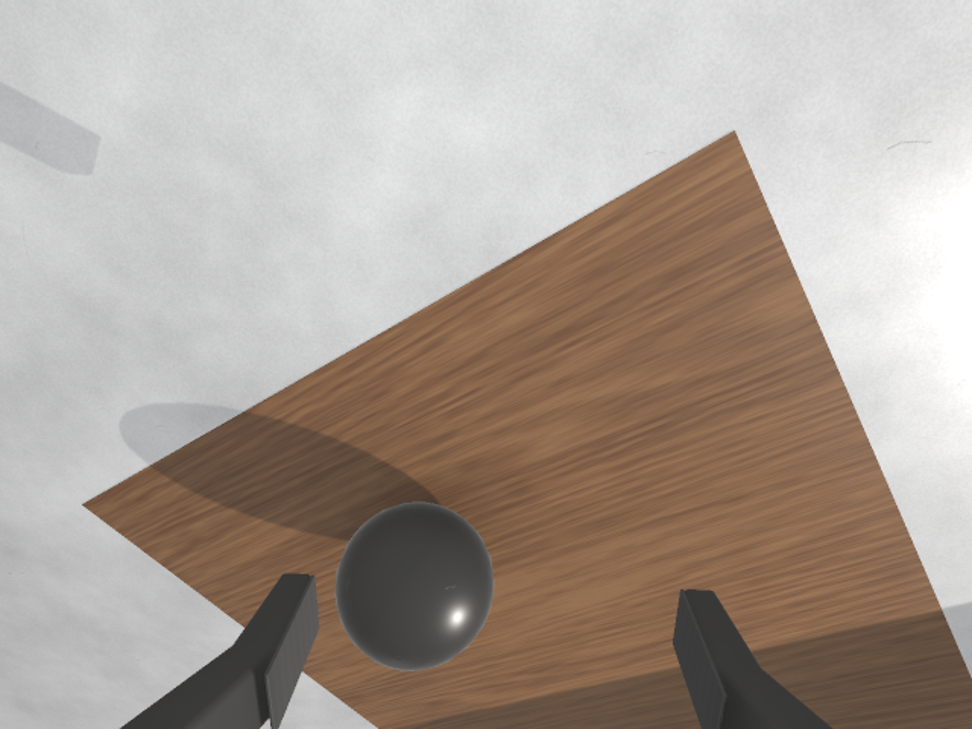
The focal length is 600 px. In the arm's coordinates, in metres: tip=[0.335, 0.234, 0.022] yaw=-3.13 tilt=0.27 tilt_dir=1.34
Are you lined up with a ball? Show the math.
Ball: pixel (413, 586)
Spot straight below the gripper: (520, 367)
Error right in the picture ~ -0.030 m
Error up in the picture ~ -0.055 m
Picture right, in the arm's axes = (cos(yaw), sin(yaw)) = (cos(-3.13), sin(-3.13)) = (-1.000, -0.012)
Picture up, in the arm's axes = (-sin(yaw), cos(yaw)) = (0.012, -1.000)
Move = error right * picture right + error up * picture up = -0.030 * (-1.000, -0.012) + (-0.055) * (0.012, -1.000) = (0.029, 0.055) m
New position = tip + move = (0.335, 0.234) + (0.029, 0.055) = (0.364, 0.289) m
Distance to move = sqrt(0.029**2 + 0.055**2) = 0.062 m
Lined up (within 0.02 m)? 0.062 >= 0.02, so no
